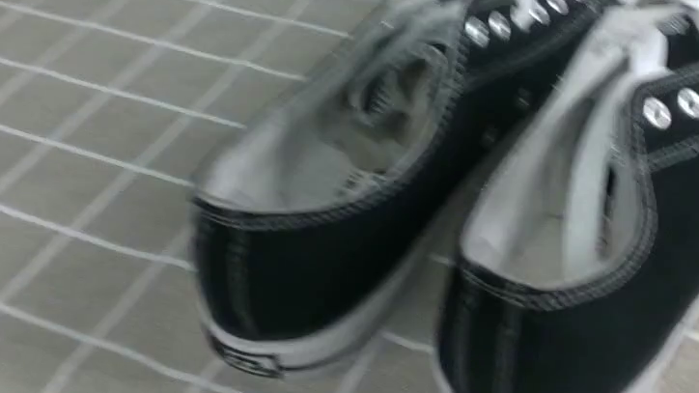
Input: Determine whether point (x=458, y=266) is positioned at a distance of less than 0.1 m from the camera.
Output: no
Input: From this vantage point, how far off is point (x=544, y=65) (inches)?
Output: 12.9 in
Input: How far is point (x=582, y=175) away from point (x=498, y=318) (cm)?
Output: 7.5 cm
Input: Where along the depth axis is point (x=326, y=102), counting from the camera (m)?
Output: 0.326 m
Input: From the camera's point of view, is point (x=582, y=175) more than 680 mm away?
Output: no
